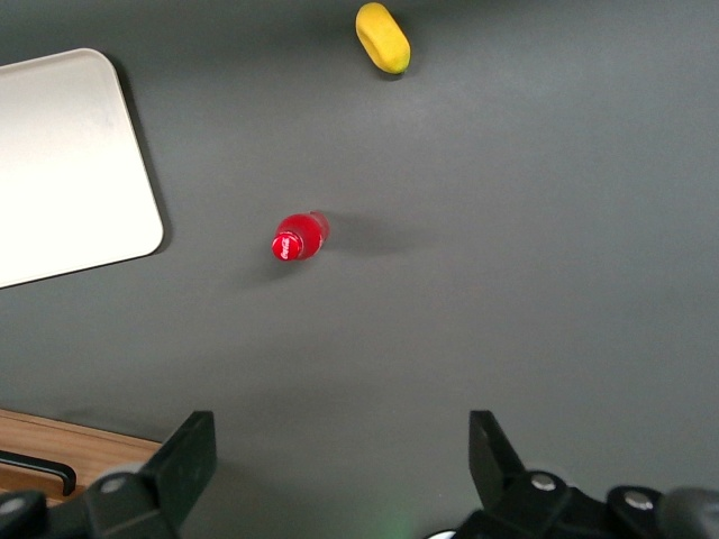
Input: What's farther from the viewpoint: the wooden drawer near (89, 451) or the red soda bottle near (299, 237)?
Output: The wooden drawer.
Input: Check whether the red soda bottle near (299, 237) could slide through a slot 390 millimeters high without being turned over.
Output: Yes.
